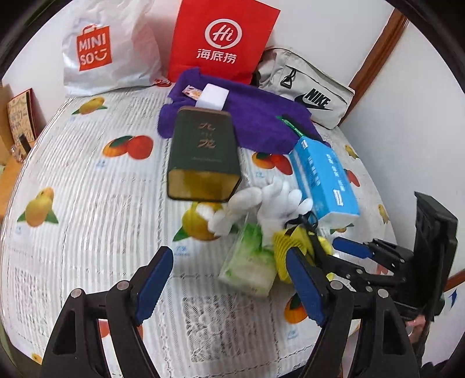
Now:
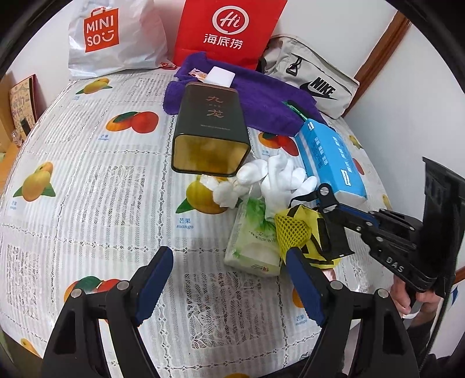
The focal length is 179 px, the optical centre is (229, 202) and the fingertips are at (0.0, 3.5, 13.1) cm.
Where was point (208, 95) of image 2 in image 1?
[201, 122]
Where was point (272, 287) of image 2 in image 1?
[264, 307]
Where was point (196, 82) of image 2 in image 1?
[189, 106]
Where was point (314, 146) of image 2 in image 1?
[307, 165]
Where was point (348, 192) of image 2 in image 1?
[340, 213]
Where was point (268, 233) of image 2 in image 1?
[262, 256]
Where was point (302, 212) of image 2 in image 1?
[298, 233]
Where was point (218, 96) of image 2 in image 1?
[210, 123]
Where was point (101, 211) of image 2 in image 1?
[103, 239]
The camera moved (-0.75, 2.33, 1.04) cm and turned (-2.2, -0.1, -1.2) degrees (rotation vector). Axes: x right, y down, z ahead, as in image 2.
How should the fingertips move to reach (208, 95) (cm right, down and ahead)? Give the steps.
Match in image 1: (201, 122)
Lens distortion: too large to triangulate
Depth by eye: about 19.5 cm
Right of the camera: about -2.6 cm
Down from the camera: about -13.3 cm
Offset = (right, down, depth) - fingertips = (-2.6, -13.3, 19.5) - (0.0, 3.5, 13.1) = (-2.6, -16.8, 6.4) cm
Would the fingertips close on that exact spot? no
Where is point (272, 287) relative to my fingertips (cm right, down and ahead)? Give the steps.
Match in image 1: (264, 307)
Lens distortion: too large to triangulate
Depth by eye: about 17.3 cm
Right of the camera: about 4.6 cm
Down from the camera: about 9.2 cm
Offset = (right, down, depth) - fingertips = (4.6, 9.2, 17.3) - (0.0, 3.5, 13.1) = (4.6, 5.7, 4.2) cm
Would the fingertips close on that exact spot? no
